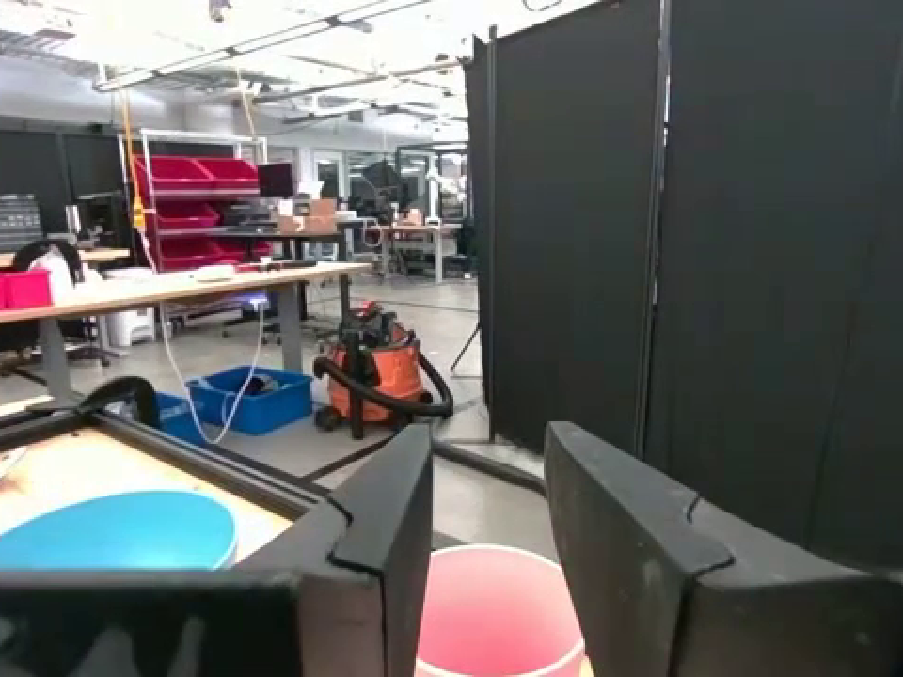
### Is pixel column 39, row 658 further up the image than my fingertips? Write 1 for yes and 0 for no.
0.

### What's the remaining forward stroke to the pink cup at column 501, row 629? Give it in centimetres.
Something like 10.2 centimetres.

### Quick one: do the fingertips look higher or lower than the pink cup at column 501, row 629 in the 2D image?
The fingertips are higher in the 2D image.

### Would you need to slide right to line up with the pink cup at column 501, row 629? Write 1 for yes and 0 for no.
1

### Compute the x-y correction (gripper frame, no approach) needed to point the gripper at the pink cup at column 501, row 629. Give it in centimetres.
Move 2.1 centimetres right and 15.0 centimetres down.

